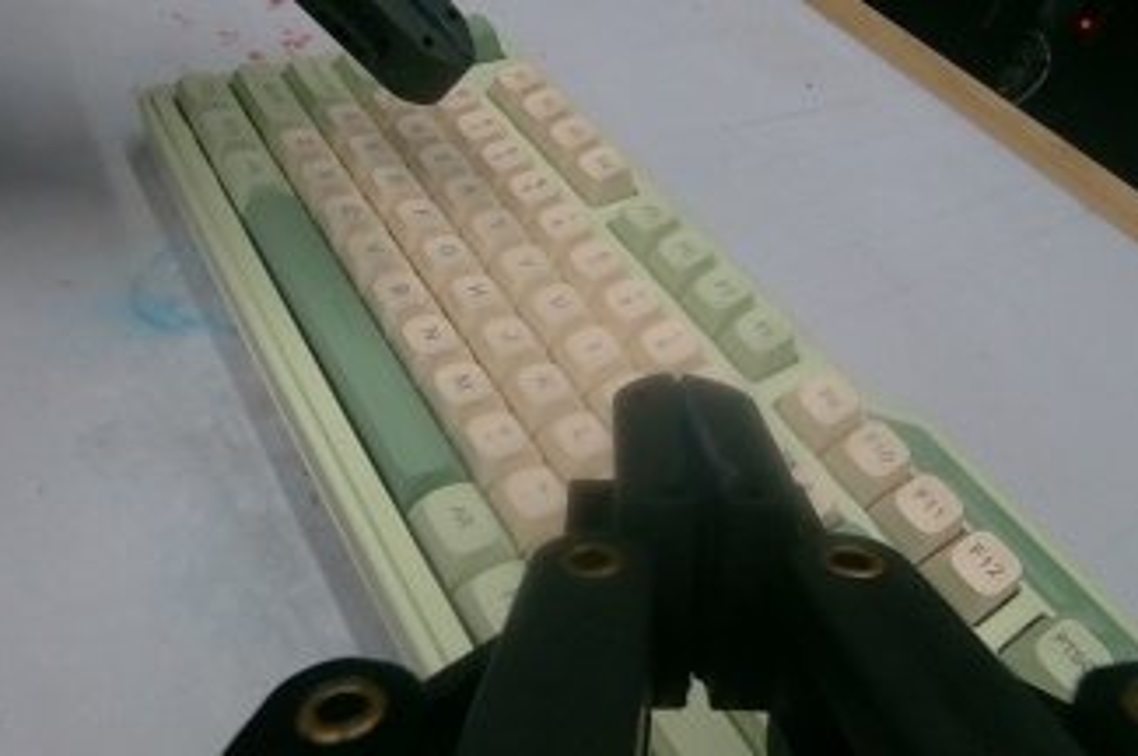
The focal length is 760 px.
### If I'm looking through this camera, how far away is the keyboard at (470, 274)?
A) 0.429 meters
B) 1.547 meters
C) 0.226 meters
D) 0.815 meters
C

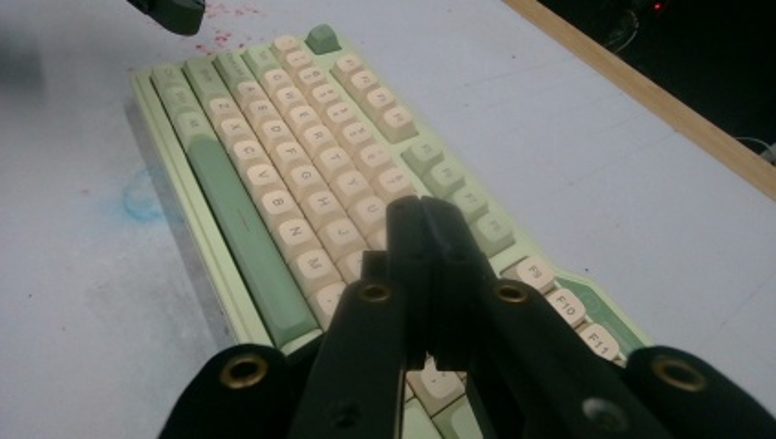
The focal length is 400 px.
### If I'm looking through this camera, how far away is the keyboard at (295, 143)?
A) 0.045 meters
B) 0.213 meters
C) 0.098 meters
B

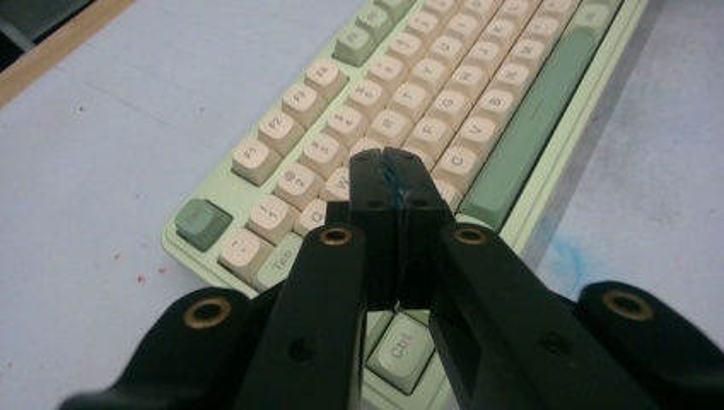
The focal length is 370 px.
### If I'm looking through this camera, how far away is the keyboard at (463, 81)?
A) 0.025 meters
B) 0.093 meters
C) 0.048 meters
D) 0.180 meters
D

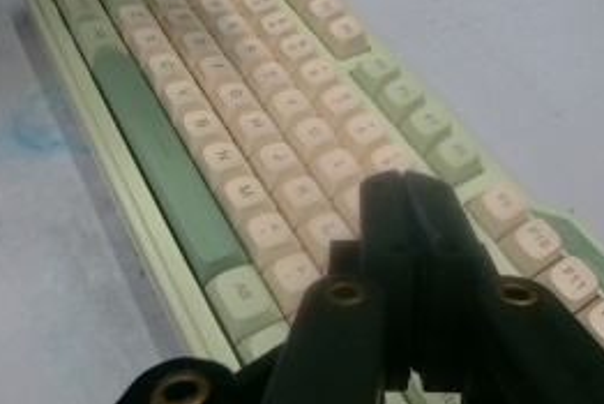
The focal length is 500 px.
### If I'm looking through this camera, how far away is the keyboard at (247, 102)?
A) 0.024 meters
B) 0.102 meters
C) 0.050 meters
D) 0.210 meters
D

